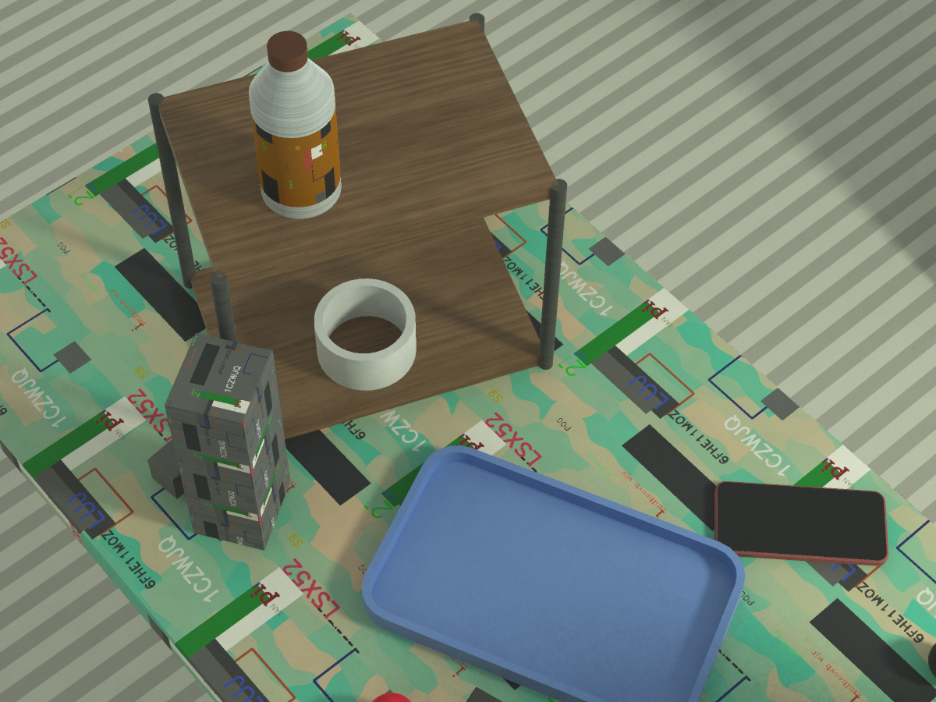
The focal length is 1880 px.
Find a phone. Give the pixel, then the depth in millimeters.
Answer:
(802,522), 1657 millimeters

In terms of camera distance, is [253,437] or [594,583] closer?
[253,437]

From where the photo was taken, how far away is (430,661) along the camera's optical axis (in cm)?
158.8

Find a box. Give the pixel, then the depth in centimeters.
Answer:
[229, 440], 150.3 centimeters

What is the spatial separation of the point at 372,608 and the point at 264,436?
176 millimetres

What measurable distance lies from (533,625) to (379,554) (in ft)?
0.479

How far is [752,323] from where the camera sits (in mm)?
2687

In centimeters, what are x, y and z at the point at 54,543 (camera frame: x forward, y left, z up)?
(247.5, 54.3, -25.3)

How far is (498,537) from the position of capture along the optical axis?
1.653 m

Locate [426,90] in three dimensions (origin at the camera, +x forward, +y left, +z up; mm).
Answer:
(1605, 36, 223)

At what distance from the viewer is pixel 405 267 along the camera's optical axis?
180.5 cm

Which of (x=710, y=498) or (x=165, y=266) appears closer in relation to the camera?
(x=710, y=498)

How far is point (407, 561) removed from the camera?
1638 millimetres

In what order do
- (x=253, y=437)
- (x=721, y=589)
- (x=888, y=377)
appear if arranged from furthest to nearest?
(x=888, y=377) → (x=721, y=589) → (x=253, y=437)

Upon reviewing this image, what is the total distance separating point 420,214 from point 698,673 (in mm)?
450

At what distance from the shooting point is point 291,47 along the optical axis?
140.5 cm

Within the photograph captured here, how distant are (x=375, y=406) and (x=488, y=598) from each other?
21.7 centimetres

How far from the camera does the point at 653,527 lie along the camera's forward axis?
1.646 meters

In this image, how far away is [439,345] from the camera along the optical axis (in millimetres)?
1754
